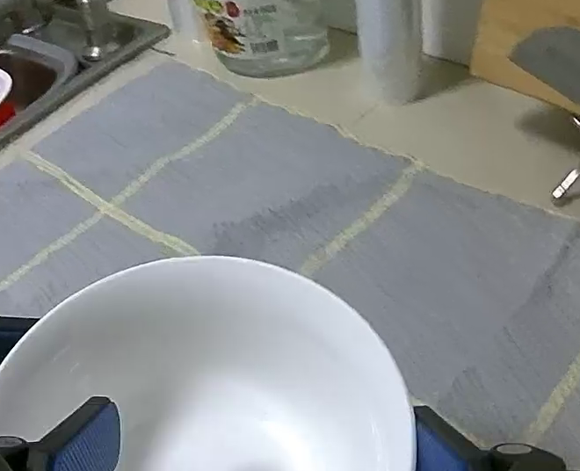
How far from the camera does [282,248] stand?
1.248 feet

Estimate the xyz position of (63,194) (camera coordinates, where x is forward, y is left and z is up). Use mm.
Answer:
(444, 160, 30)

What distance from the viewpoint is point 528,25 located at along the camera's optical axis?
35.6cm

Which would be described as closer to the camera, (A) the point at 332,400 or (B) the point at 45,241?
(A) the point at 332,400

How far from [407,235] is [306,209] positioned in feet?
0.213

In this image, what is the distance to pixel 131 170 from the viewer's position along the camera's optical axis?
1.481 feet

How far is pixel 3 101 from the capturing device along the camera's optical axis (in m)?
0.546

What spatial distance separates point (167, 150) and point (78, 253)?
0.354ft

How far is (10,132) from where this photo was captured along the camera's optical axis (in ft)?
1.687

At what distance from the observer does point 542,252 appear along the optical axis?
355 mm

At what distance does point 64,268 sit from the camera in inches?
15.43

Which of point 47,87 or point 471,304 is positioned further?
point 47,87

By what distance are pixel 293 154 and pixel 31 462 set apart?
1.175 feet

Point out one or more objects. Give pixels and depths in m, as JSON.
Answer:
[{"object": "grey quilted mat", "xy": [371, 241], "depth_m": 0.378}]

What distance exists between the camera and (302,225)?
391mm

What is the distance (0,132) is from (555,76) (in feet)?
1.439

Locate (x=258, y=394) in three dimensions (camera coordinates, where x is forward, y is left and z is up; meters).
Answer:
(0.174, 0.008, -0.043)

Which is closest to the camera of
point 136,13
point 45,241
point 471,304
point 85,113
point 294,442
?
point 294,442
